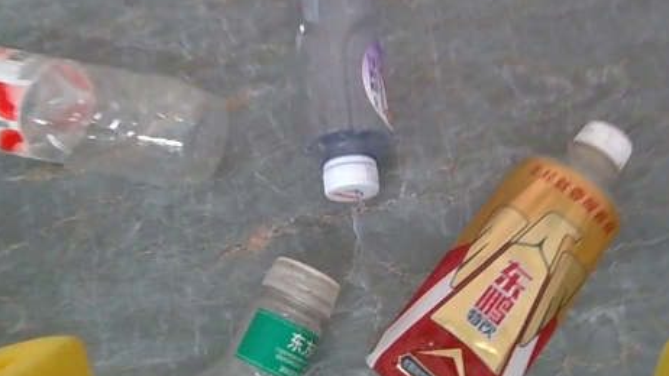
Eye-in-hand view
Operator: the gold label at (536,248) how wide
Robot: 5.5 cm.
Operator: Give me the longest visible dimension of the gold label at (536,248).
Robot: 10.0 cm.
Operator: I want to know how far the gold label at (536,248) is from the camera.
Robot: 27.2 cm.
